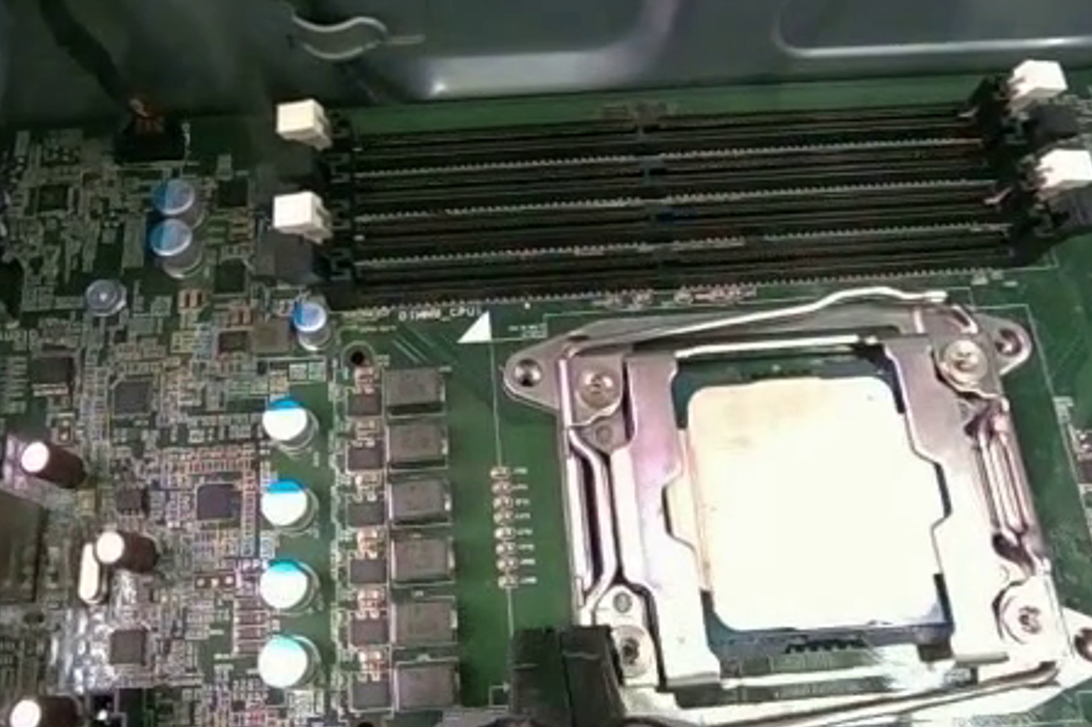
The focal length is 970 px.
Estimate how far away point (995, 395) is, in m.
0.18
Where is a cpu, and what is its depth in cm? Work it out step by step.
Position in the image: (813, 502)
Edges: (669, 510), (939, 495)
Apparent size = √((939 - 669)² + (510 - 495)²) = 270 px
Actual size ≈ 4.9 cm
Distance from the camera = focal length · actual size / apparent size = 970 · 4.9 / 270 = 17.6 cm
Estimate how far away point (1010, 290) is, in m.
0.19
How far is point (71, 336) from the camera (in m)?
0.19
